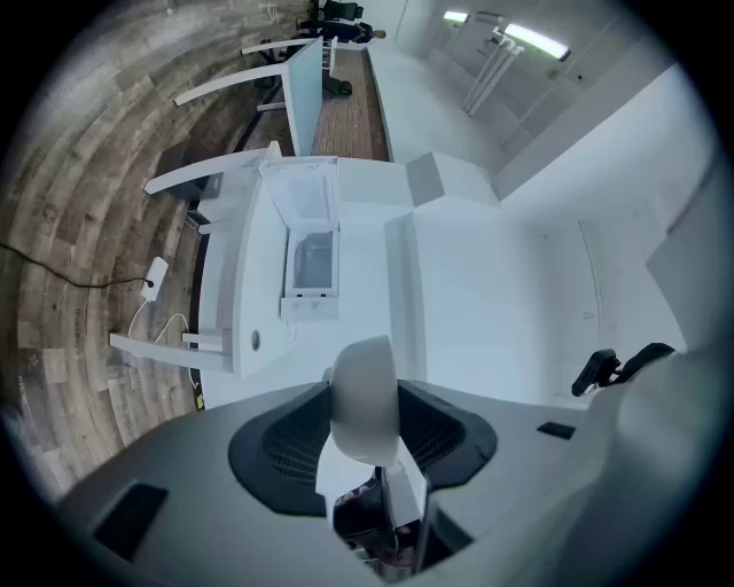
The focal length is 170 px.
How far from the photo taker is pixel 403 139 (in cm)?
114.8

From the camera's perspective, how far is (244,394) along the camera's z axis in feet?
2.670

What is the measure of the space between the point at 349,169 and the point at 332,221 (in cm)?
52.8

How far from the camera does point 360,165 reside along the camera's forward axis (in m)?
0.966

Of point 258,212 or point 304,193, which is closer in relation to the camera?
point 258,212

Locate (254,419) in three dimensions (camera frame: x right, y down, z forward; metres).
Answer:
(-0.045, 0.051, 0.053)

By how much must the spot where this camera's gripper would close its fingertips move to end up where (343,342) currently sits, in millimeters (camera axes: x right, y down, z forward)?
(-137, 229, 854)

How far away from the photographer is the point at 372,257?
41.88 inches

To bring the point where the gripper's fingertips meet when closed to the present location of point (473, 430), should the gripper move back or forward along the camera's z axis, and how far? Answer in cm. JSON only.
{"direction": "back", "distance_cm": 6.3}

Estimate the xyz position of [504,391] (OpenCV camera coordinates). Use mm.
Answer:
(981, 702, 937)

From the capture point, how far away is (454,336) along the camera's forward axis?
36.05 inches

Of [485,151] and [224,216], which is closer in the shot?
[224,216]

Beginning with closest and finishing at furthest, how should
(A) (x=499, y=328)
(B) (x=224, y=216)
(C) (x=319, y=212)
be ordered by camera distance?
(C) (x=319, y=212), (B) (x=224, y=216), (A) (x=499, y=328)

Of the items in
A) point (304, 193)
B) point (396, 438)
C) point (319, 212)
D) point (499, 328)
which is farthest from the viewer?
point (499, 328)

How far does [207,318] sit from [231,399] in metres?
0.513

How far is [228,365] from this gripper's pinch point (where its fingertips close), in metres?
0.465

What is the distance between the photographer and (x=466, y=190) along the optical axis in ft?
2.928

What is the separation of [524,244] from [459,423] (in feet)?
5.902

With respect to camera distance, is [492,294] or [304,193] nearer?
[304,193]

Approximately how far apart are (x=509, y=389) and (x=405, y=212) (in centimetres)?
145.1

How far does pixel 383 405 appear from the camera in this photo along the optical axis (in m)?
0.096

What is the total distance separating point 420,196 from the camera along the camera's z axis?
948 mm

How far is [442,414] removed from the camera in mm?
62

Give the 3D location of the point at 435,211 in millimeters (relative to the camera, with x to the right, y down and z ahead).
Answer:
(436, -516, 989)

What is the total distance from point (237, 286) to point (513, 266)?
1633 millimetres

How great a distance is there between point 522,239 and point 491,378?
1.191 m

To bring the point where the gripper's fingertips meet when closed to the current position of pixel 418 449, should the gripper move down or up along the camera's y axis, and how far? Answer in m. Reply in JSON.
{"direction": "down", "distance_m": 0.033}
